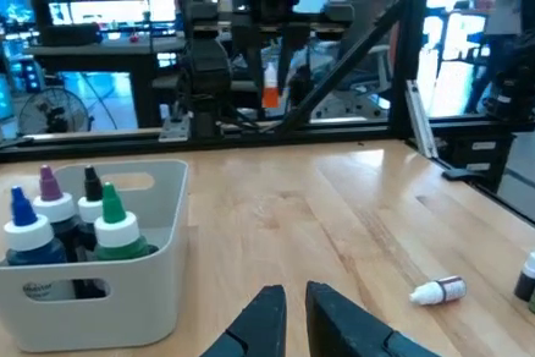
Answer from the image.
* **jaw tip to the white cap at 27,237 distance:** 8.4 in.
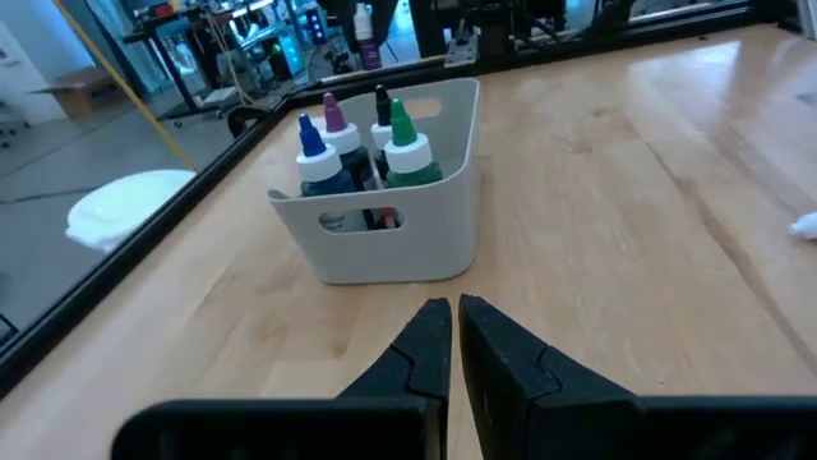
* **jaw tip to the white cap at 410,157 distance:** 5.7 in.
